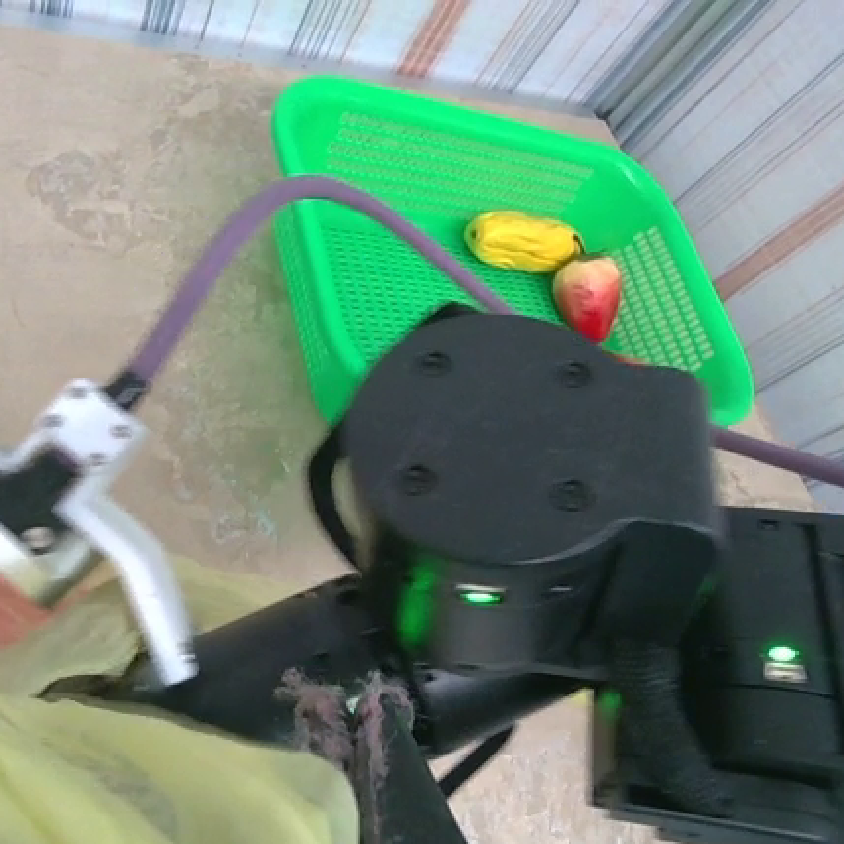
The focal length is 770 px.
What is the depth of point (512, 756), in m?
0.472
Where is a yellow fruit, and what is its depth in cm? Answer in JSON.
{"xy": [504, 237], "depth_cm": 62.5}
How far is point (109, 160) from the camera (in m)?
0.530
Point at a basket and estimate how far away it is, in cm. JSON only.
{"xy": [443, 162], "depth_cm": 59.3}
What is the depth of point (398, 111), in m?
0.541
